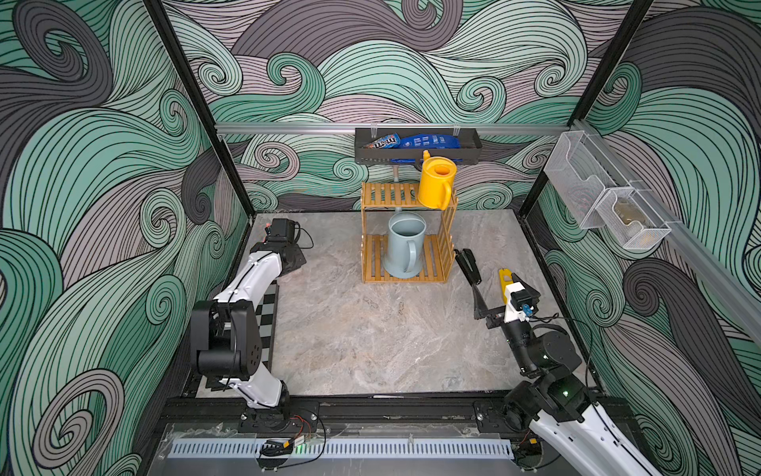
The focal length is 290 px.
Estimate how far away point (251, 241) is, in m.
1.136
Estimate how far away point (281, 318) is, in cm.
92.9
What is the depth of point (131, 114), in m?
0.668
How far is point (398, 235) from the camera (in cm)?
86.3
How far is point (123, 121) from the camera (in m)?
0.646
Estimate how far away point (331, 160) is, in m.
1.097
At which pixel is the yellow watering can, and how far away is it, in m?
(434, 191), 0.792 m
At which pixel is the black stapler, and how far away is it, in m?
(466, 260), 1.054 m
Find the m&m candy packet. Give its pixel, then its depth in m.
(392, 141), 0.932 m
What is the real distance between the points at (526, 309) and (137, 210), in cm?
88.3
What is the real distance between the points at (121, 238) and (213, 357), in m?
0.401
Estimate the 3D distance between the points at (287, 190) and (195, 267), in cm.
44.7
